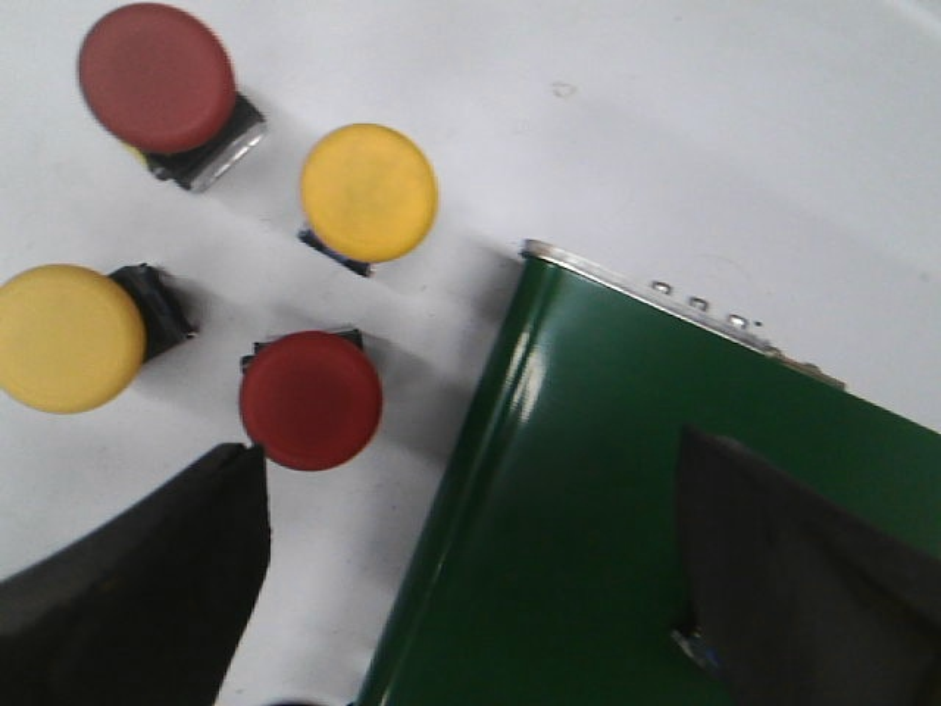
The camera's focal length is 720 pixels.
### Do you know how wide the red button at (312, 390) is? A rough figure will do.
about 4 centimetres

